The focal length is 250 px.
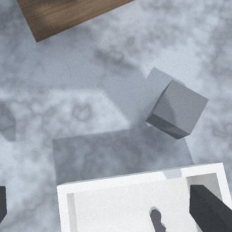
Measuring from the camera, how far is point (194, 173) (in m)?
0.16

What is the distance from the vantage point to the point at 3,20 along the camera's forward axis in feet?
0.73

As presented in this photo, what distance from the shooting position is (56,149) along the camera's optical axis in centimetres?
20.2

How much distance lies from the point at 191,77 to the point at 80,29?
10.6cm

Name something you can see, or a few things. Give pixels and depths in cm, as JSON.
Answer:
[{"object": "block", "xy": [177, 110], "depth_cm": 18.5}]

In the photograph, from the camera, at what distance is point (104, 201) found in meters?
0.19

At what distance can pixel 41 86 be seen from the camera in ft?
0.70

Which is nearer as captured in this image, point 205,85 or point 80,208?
point 80,208

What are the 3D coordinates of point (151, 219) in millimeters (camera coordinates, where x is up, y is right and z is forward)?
(-76, 26, 190)

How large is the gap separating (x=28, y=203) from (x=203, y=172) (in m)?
0.13

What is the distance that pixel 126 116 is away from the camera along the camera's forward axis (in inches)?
8.34

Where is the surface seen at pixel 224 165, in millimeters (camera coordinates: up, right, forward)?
(-39, 85, 209)

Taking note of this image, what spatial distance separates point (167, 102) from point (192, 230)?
0.10 m

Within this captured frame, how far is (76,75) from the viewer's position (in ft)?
0.71

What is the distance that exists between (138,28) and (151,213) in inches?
6.15

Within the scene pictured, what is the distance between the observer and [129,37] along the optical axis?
0.747 ft
